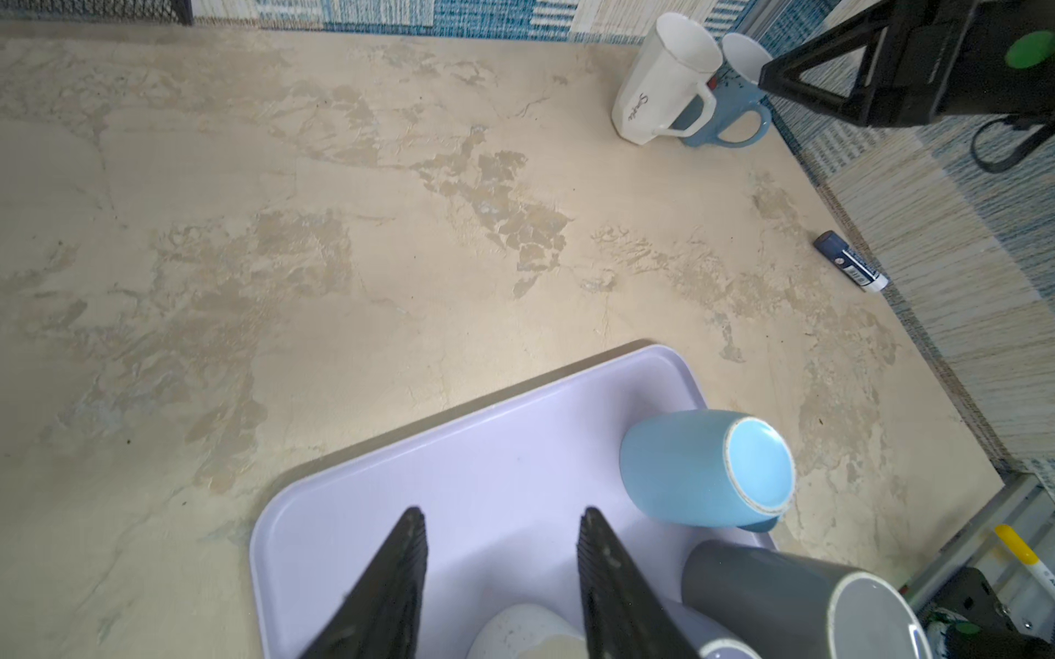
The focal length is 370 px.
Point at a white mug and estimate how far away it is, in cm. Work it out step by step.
Location: (650, 106)
Edges: (632, 66), (715, 107)
Span in the image = sqrt((715 - 632)^2 + (107 - 66)^2) = 93 px
True span: about 10.2 cm
Distance = focal length * true span / span in the image = 370 * 10.2 / 93 = 40.6 cm
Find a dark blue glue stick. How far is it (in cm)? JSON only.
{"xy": [829, 243], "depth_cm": 50.0}
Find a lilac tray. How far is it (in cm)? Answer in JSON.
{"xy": [503, 474], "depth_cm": 29.5}
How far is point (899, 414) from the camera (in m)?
0.444
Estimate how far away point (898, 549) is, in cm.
37.5
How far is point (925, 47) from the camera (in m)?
0.201
